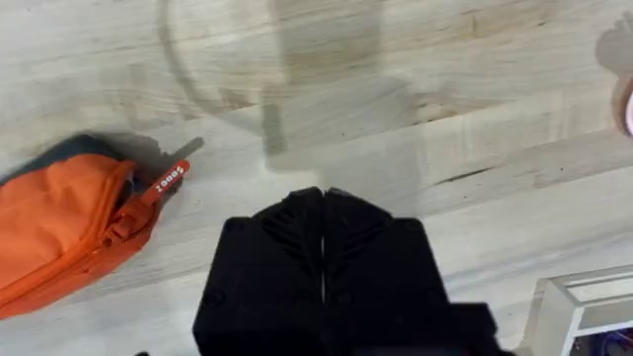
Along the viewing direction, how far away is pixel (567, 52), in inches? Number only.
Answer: 11.0
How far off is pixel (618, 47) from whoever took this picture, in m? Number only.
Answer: 0.284
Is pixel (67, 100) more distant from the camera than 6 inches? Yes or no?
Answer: yes
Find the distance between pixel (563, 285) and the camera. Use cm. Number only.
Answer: 37.9
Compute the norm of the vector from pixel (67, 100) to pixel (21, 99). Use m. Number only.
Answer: 0.029
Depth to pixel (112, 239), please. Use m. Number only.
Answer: 0.216
